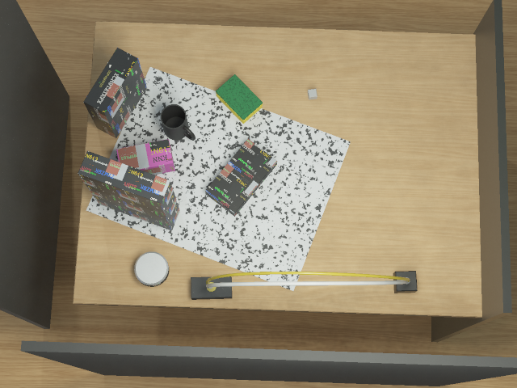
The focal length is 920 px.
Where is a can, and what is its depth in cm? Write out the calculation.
Position in the image: (151, 269)
Endpoints: (139, 257), (163, 281)
Span in the image = √((163 − 139)² + (281 − 257)²) = 34 px
Physical span ≈ 8.5 cm
Distance = focal length × physical span / span in the image = 920 × 8.5 / 34 = 230.0 cm
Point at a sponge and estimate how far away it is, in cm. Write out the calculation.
Position in the image: (239, 99)
Endpoints: (224, 83), (254, 114)
Span in the image = √((254 − 224)² + (114 − 83)²) = 43 px
Physical span ≈ 11.4 cm
Distance = focal length × physical span / span in the image = 920 × 11.4 / 43 = 243.9 cm
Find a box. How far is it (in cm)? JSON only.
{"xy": [115, 93], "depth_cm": 221.3}
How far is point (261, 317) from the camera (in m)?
2.954
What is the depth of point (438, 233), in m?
2.357
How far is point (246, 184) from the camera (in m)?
2.339
